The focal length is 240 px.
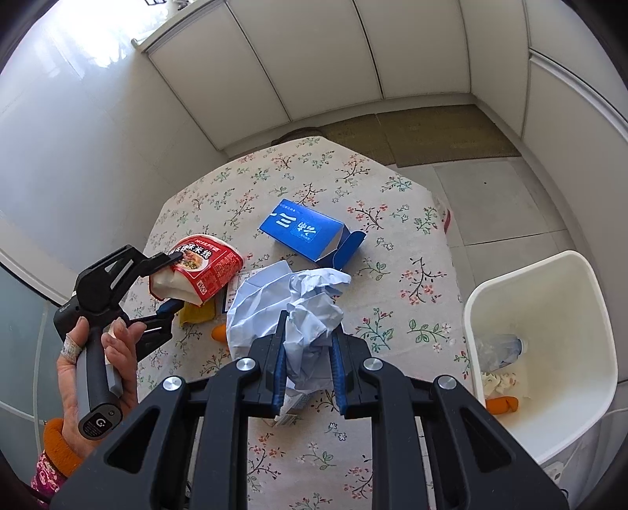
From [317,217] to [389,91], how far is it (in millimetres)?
834

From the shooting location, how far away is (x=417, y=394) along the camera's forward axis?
0.217 feet

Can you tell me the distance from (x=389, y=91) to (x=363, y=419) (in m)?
1.031

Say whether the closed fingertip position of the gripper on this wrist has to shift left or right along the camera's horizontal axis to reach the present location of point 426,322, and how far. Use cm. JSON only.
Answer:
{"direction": "right", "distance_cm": 11.7}

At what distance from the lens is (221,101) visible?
807 millimetres

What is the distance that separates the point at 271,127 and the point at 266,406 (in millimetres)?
1089

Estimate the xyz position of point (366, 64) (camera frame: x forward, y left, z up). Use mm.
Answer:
(660, -212, 724)

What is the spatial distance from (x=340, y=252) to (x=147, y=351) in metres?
0.261

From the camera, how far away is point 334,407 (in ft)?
0.683

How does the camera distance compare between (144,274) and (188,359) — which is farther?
(188,359)

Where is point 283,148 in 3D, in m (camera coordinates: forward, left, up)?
(0.459, 0.054, 0.227)

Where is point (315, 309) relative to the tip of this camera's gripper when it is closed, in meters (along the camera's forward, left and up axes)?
(-0.027, -0.002, 0.015)

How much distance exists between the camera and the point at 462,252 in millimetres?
491

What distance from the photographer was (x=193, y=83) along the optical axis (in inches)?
28.08

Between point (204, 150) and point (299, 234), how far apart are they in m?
0.942

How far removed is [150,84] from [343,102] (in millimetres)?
798

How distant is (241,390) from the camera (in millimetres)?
67

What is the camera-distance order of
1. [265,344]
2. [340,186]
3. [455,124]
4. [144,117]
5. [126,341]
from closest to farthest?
[265,344], [126,341], [340,186], [144,117], [455,124]

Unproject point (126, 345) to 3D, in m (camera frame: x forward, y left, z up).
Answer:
(0.179, 0.181, -0.086)

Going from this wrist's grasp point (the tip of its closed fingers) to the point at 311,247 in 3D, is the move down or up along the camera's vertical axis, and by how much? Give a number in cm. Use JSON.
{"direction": "up", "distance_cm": 5.0}

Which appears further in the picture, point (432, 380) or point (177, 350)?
point (177, 350)

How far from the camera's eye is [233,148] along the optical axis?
1059 millimetres

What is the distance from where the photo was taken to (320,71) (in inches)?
27.86

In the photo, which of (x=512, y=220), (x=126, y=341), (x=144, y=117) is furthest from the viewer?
(x=144, y=117)

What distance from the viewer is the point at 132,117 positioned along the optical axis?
566 millimetres

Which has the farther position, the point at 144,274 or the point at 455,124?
the point at 455,124

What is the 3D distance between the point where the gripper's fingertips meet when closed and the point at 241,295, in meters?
0.045
